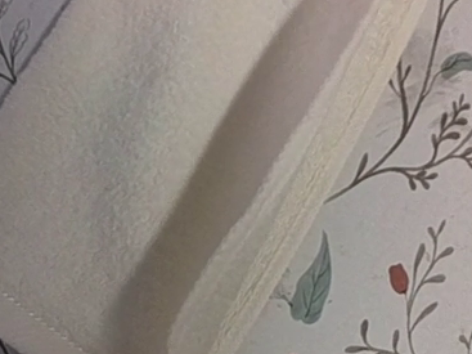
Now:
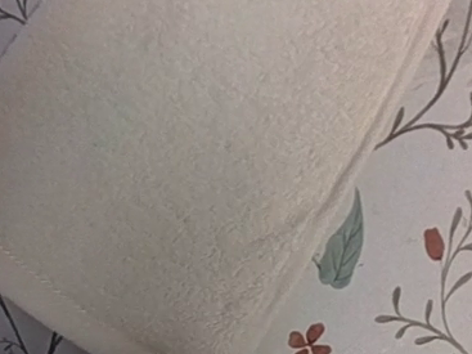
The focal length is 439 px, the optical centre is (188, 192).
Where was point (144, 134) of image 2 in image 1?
[127, 189]
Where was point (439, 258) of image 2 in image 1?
[404, 291]
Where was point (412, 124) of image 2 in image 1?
[375, 168]
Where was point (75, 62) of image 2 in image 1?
[61, 122]
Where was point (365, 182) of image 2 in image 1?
[332, 226]
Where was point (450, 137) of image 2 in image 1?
[413, 178]
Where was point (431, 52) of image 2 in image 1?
[394, 98]
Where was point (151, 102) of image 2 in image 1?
[132, 159]
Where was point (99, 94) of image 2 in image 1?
[84, 152]
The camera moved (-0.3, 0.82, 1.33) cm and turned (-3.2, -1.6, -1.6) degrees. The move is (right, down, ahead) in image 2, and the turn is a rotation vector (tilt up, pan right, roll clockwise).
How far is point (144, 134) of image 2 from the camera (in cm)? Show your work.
Same point in image 1: (127, 189)
Lens distortion: small
Corrected for the turn = (127, 189) rotated by (3.2, 1.6, 1.6) degrees = (140, 163)
Shift in y = 163 − 134 = 29 px
Pixels from centre = 163 − 192 = -29 px
Depth = (focal length × move down − pixels from centre × move ahead) / shift = (439 × 0.82 − (-29) × 1.33) / 29 = (359.98 − (-38.57)) / 29 = 398.55 / 29 = 13.7 cm
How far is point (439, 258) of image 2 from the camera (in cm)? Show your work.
Same point in image 1: (404, 291)
Lens distortion: too large to triangulate
Depth by eye ≈ 13.1 cm
